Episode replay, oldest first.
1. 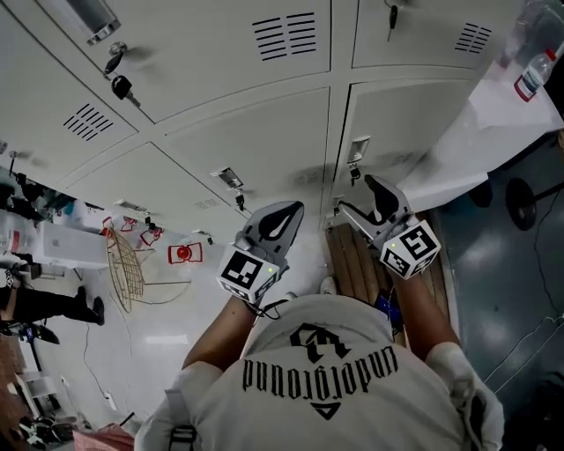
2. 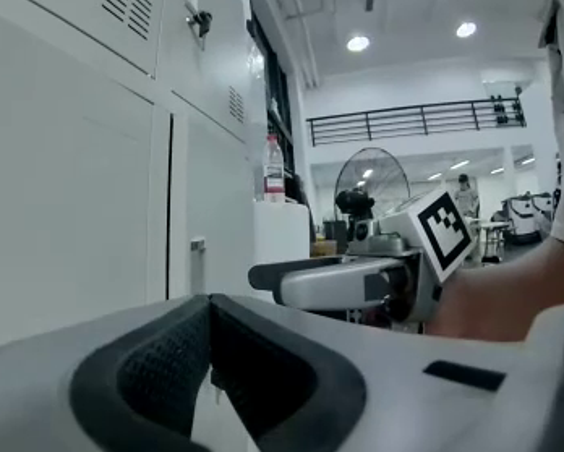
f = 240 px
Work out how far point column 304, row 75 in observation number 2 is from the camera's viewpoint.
Relative to the camera, point column 304, row 75 in observation number 2 sits at a depth of 5.41 meters.
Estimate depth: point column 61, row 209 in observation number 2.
The depth at point column 61, row 209 in observation number 2 is 0.12 meters.
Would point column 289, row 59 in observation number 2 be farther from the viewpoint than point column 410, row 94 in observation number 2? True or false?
False
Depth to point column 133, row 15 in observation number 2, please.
Looking through the camera, point column 133, row 15 in observation number 2 is about 0.16 meters away.
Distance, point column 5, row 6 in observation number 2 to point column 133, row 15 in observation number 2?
Point column 5, row 6 in observation number 2 and point column 133, row 15 in observation number 2 sit about 0.14 meters from each other.
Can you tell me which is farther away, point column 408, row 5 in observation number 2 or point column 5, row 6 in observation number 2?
Ranking point column 408, row 5 in observation number 2 and point column 5, row 6 in observation number 2 by depth, the farther comes out as point column 408, row 5 in observation number 2.
